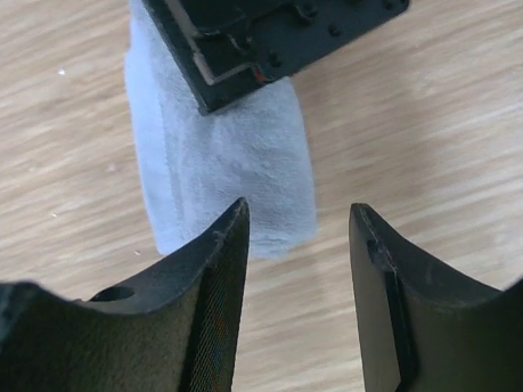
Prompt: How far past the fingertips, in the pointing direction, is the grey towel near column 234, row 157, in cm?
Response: about 4.5 cm

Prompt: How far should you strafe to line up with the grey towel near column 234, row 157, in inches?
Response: 1.2 in to the left

